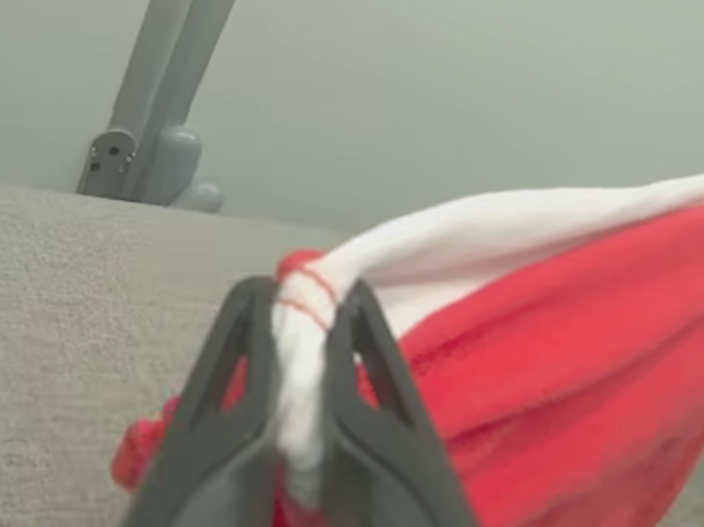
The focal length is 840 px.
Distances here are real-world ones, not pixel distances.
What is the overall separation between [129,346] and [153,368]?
1.3 centimetres

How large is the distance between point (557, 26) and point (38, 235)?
585mm

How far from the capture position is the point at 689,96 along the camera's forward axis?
2.971ft

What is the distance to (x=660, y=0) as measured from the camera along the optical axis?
807mm

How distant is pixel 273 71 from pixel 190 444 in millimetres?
658

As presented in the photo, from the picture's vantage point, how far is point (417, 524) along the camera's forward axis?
7.1 cm

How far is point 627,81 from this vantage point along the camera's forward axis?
85.8 centimetres

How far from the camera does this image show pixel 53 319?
0.972 feet

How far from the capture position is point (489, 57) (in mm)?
778

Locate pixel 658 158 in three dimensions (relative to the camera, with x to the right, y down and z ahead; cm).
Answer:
(34.1, -11.7, 95.1)

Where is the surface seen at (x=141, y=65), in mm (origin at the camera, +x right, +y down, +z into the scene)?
(-161, -155, 640)

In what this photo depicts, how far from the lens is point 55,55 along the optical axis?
60.6 cm

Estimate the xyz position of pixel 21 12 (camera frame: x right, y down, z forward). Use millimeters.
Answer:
(-232, -180, 576)

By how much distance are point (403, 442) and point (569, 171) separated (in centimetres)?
86.4

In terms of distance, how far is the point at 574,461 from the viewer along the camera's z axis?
0.19 meters

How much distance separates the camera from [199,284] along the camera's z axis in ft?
1.16

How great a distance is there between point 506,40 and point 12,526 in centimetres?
65.7
